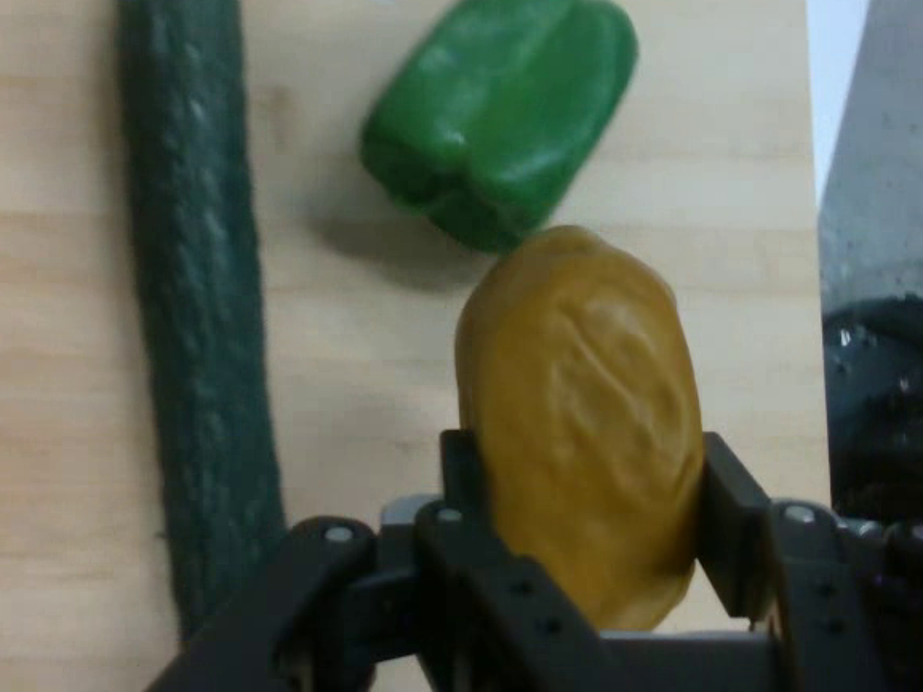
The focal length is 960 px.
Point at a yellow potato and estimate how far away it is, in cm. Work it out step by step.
Pixel: (581, 406)
Opposite edges: (482, 455), (699, 406)
Span in the image = sqrt((699 - 482)^2 + (455 - 406)^2) = 222 px
True span ≈ 3.9 cm
Depth = focal length * true span / span in the image = 960 * 3.9 / 222 = 16.9 cm
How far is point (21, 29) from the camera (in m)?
0.327
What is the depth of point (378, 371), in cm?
32.1
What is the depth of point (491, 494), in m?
0.167
